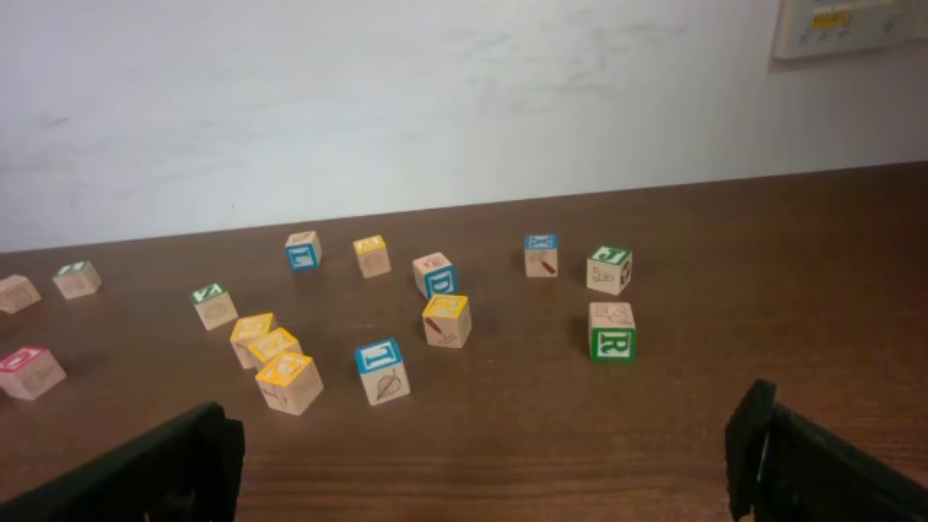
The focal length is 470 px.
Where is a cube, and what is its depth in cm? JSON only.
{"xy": [614, 334], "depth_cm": 33.1}
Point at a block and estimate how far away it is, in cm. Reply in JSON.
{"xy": [379, 357], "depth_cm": 33.0}
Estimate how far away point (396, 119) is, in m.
0.58
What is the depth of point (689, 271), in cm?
43.2
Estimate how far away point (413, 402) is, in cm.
33.3
